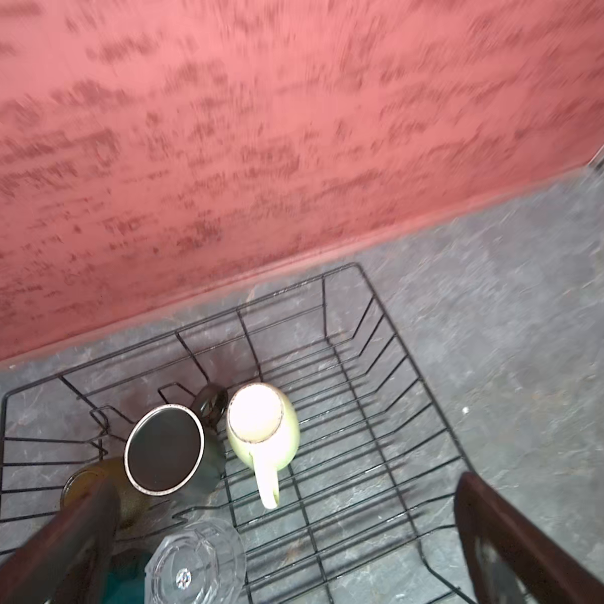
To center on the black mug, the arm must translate left.
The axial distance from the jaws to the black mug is 17.7 centimetres.
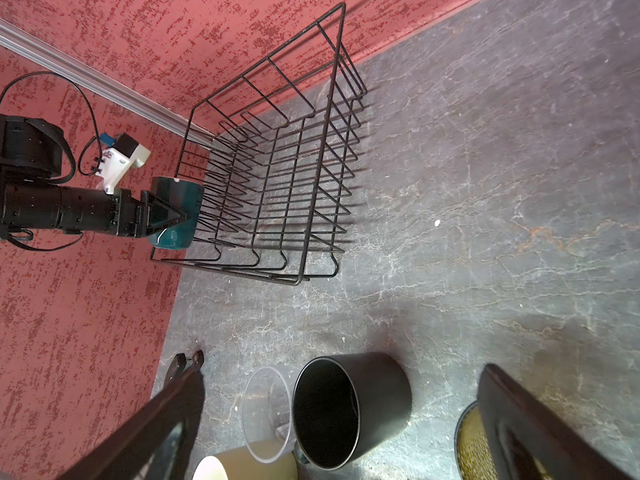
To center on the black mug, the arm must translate right.
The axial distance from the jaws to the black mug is 7.7 centimetres.
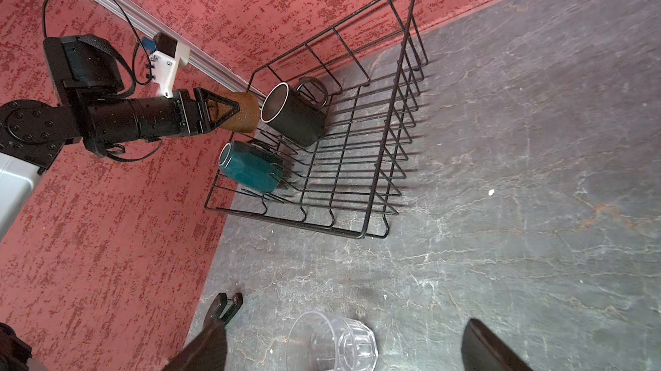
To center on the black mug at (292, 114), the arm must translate left.
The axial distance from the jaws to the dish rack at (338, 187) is 38.1 centimetres.
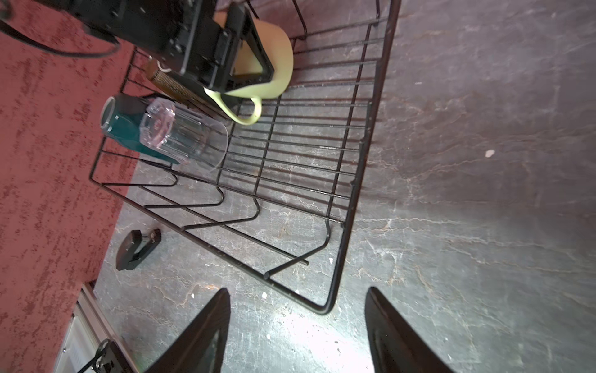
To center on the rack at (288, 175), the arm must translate left.
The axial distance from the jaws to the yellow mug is 22.5 centimetres.
